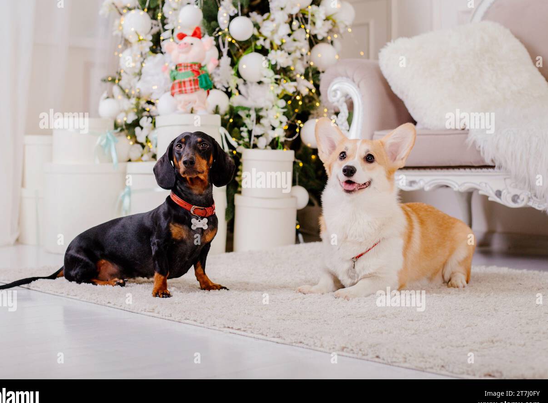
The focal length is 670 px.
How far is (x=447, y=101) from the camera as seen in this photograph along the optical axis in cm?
322

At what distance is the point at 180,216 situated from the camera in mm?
2182

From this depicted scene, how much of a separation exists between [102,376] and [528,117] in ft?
7.35

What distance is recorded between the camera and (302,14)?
3.98 metres

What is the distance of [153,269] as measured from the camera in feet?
7.51

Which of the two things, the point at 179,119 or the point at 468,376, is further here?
the point at 179,119

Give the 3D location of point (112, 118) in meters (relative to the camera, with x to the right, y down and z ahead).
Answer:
(-0.92, -0.47, 3.84)

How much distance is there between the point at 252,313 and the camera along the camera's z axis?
6.23ft

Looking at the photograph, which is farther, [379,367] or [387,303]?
[387,303]

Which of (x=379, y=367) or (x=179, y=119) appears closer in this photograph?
(x=379, y=367)

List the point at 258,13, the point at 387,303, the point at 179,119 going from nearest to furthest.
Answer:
the point at 387,303 < the point at 179,119 < the point at 258,13

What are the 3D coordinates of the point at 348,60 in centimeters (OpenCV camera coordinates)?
(39, -73, 349)

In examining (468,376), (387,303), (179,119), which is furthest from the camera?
(179,119)

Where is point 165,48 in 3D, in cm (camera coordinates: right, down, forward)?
(-56, -79, 347)

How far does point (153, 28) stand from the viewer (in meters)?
4.02

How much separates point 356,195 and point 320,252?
1.12 meters

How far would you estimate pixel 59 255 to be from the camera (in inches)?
133

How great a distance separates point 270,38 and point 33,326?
2.38 meters

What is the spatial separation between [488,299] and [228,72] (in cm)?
213

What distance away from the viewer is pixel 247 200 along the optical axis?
11.7 ft

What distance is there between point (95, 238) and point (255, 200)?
4.25 ft

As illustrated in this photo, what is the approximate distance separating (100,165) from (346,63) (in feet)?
4.50

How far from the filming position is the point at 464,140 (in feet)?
9.75
